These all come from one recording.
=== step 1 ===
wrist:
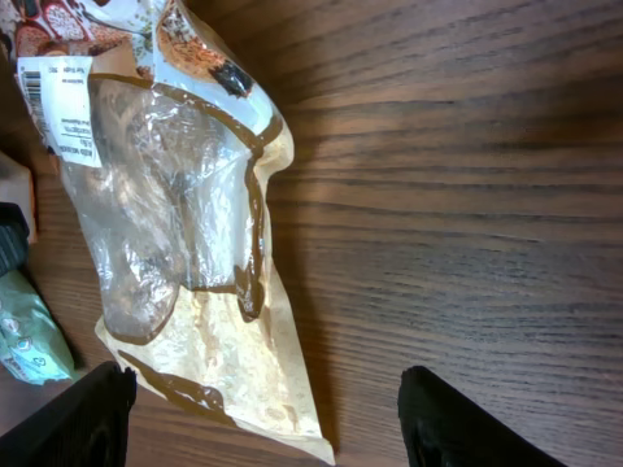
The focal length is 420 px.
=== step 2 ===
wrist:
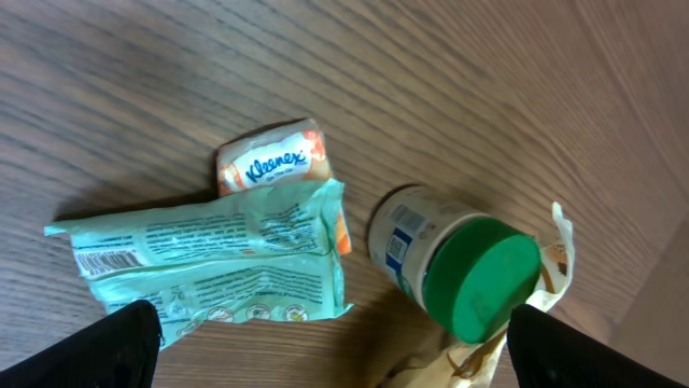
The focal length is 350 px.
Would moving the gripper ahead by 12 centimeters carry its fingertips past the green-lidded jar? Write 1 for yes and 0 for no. 1
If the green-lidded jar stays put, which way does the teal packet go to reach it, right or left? right
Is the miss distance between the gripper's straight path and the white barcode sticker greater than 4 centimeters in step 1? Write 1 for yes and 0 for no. 1
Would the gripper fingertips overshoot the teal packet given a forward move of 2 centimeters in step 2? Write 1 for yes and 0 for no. 0
